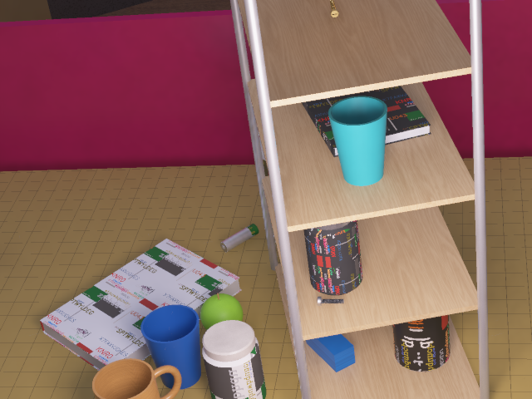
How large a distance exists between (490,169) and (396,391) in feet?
1.80

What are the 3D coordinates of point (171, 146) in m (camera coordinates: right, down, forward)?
(-0.174, -0.097, 2.108)

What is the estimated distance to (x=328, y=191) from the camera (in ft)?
4.30

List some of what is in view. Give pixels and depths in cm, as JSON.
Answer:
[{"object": "mug", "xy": [133, 381], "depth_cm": 150.1}, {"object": "book", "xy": [130, 298], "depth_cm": 168.5}]

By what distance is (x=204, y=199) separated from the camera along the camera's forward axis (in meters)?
1.93

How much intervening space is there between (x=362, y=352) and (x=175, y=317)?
25.9 centimetres

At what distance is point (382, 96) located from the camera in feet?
4.77

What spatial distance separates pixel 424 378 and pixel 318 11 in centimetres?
50.2

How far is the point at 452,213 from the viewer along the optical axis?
5.923 feet

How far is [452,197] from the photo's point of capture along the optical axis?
1.27 meters

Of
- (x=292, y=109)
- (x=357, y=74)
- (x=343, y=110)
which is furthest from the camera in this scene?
(x=292, y=109)

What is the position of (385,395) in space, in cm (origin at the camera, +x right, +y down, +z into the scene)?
(15.4, 25.3, 147.8)

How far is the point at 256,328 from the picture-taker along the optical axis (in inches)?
64.21

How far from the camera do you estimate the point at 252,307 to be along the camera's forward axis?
1.67 metres

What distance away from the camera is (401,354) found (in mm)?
1500

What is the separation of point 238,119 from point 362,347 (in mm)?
632

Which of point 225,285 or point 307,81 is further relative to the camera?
point 225,285

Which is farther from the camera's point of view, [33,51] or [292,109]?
[33,51]
